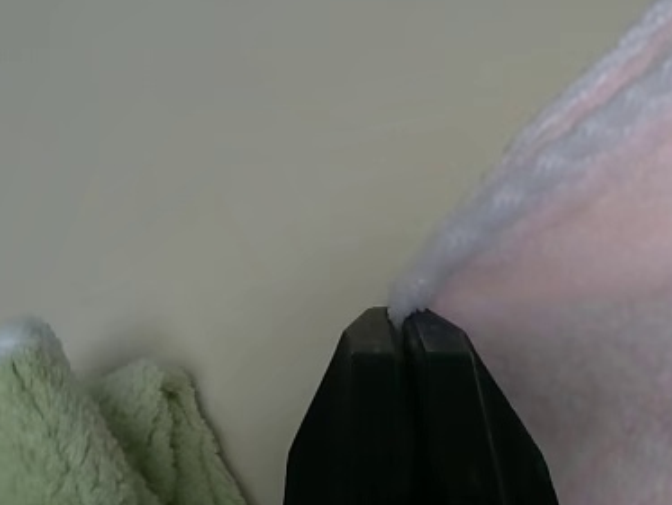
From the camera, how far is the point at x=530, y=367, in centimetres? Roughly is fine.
Estimated at 14 cm.
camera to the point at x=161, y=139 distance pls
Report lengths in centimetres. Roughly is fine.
Looks like 23 cm.
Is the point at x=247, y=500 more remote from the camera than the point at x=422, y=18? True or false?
False
